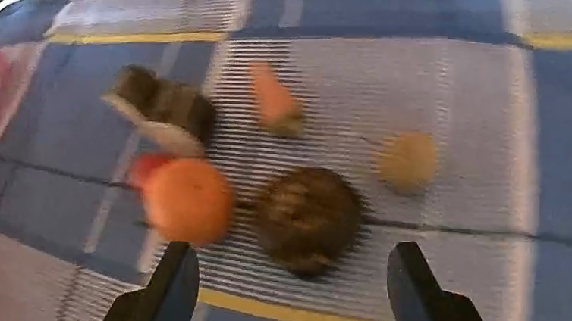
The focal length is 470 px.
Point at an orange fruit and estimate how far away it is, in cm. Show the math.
Pixel: (190, 198)
Edge pixels: (143, 191), (232, 209)
Span in the image = √((232 − 143)² + (209 − 191)²) = 91 px
True span ≈ 4.0 cm
Depth = focal length × true span ÷ span in the image = 470 × 4.0 ÷ 91 = 20.7 cm
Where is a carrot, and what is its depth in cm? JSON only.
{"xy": [278, 109], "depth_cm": 22.5}
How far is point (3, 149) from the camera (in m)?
0.291
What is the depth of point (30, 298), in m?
0.219
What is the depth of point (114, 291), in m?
0.211
